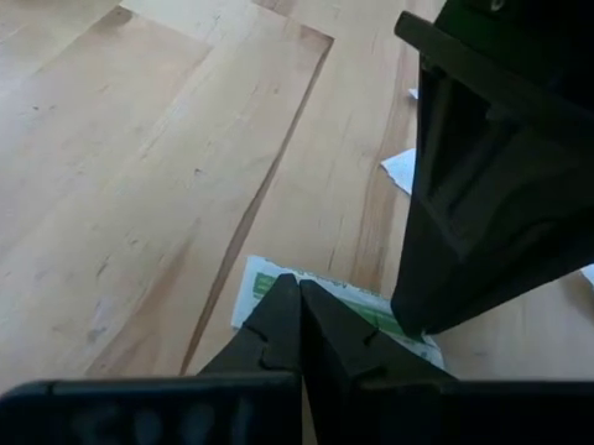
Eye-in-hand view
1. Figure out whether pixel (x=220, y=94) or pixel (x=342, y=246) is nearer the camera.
Pixel (x=342, y=246) is nearer the lens.
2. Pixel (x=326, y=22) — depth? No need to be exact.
0.20 meters or so.
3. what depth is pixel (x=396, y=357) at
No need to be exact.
Roughly 0.07 meters from the viewpoint.
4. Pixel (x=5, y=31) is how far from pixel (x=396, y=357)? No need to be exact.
Approximately 0.16 meters.
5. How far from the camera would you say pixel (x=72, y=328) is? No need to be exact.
Around 0.09 meters.
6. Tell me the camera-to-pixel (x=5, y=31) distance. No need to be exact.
Around 0.13 meters.
